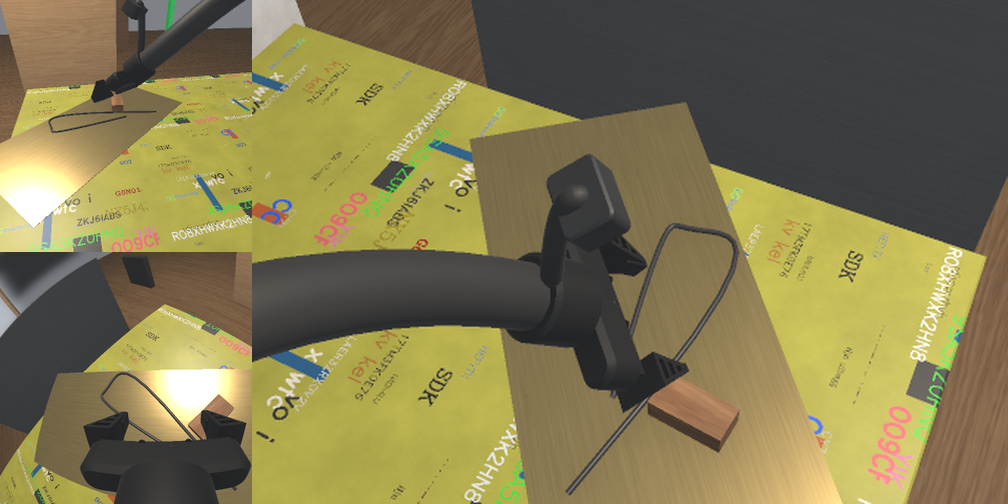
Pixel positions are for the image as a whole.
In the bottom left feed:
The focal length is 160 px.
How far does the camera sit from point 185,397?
0.216 meters

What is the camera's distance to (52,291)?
0.444 metres

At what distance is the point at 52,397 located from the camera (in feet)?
1.081

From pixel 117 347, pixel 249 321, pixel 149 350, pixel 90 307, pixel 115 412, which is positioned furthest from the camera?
pixel 249 321

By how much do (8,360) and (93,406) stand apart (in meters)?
0.448

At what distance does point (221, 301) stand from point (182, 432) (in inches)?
57.29

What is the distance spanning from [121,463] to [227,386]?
0.626ft

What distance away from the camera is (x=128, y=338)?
324 mm

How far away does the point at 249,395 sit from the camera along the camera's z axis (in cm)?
17.5

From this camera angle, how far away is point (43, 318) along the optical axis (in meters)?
0.482

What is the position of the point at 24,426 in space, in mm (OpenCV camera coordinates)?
(-523, 232, 660)

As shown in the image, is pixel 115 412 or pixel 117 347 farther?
pixel 117 347

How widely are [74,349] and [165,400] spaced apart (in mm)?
514

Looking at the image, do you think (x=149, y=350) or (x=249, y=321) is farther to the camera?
(x=249, y=321)

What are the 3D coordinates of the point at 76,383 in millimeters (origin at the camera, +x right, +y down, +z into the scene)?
(-104, 11, 318)

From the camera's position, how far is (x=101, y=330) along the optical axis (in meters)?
0.660

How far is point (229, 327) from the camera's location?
0.980 m
